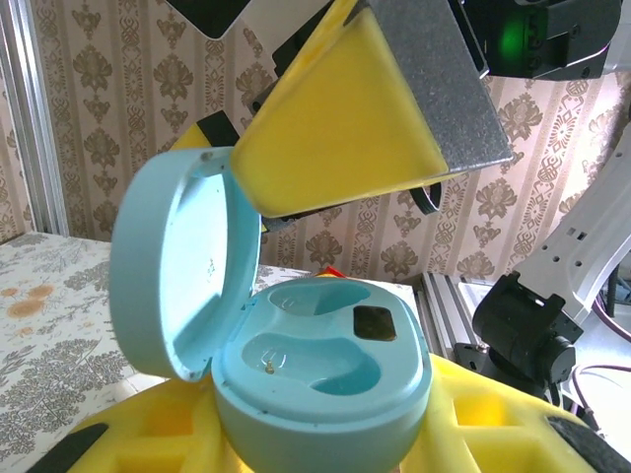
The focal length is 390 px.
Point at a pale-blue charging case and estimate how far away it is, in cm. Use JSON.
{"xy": [318, 364], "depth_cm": 6.8}
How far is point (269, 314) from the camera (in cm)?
7.9
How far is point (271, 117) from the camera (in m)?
0.070
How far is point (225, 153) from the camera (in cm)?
7.4
